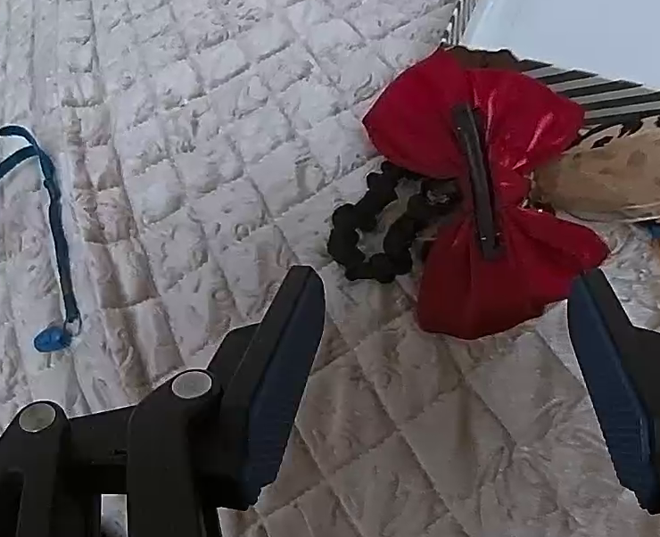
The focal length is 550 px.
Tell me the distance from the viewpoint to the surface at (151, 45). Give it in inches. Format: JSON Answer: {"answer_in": 13}
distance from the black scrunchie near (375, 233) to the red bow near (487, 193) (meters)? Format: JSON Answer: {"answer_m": 0.06}
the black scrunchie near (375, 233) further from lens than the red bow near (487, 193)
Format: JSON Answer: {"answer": true}
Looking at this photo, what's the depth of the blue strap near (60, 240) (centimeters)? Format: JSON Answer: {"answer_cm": 25}
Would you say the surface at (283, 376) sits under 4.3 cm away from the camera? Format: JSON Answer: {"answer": false}
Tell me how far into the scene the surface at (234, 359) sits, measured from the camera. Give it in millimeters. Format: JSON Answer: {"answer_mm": 93}
